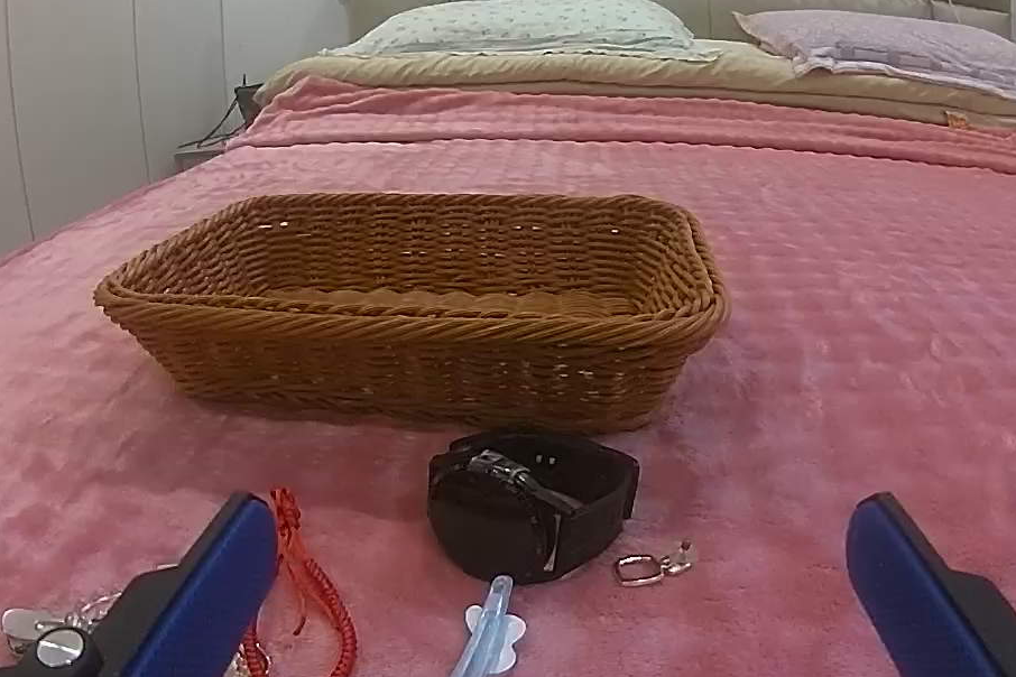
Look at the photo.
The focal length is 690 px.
Measure the width of the black watch from the image.
a. 0.042 metres
b. 0.065 metres
c. 0.027 metres
d. 0.100 metres
b
Depth to the brown wicker basket, please.
a. 0.213 metres
b. 0.110 metres
c. 0.794 metres
d. 0.411 metres
d
For the log: distance between the black watch located at <517, 503> and the brown wicker basket located at <536, 270>?
a. 0.224 metres
b. 0.129 metres
a
